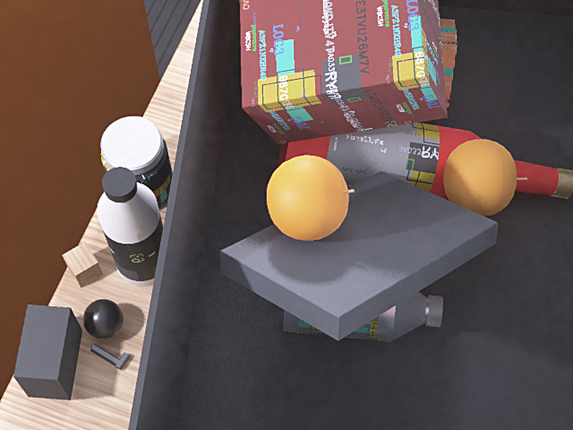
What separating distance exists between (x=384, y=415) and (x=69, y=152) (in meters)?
1.013

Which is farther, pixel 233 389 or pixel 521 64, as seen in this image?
pixel 521 64

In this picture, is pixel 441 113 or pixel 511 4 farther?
pixel 511 4

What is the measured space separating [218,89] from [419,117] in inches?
8.95

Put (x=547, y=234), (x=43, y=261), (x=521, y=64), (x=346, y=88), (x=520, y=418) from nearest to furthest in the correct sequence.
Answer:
(x=346, y=88) → (x=520, y=418) → (x=547, y=234) → (x=521, y=64) → (x=43, y=261)

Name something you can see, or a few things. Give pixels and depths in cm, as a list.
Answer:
- ball (103, 319): 109.0 cm

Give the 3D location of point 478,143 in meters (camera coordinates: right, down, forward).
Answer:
(0.182, -0.067, 1.064)

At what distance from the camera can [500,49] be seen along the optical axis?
1.265m

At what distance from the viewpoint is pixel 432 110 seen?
1030mm

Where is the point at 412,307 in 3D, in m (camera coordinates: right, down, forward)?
(0.120, 0.088, 1.071)

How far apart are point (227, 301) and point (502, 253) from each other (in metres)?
0.286

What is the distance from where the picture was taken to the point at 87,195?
208.1cm

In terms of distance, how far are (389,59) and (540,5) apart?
0.372 m

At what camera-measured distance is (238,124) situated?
1.226m

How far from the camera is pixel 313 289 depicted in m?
0.929

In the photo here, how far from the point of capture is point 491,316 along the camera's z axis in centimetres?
112.4

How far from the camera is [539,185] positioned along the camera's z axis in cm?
115.2

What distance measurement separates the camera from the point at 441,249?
0.985m
